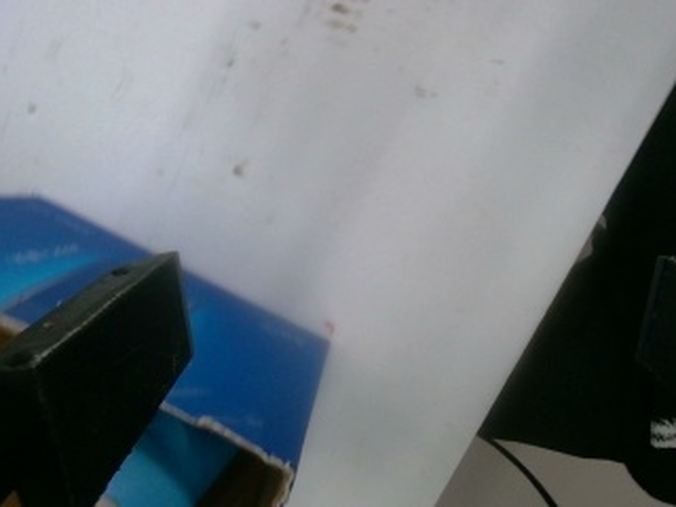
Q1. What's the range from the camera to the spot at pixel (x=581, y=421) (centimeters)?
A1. about 46.1 centimeters

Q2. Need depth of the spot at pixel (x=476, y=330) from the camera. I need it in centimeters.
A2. about 35.2 centimeters

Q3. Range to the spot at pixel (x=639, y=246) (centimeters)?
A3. about 41.6 centimeters

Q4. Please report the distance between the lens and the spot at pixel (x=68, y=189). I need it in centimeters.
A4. about 35.6 centimeters

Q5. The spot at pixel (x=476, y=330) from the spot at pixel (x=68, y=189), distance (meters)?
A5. about 0.328 meters

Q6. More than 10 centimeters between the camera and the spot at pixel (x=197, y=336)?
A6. yes

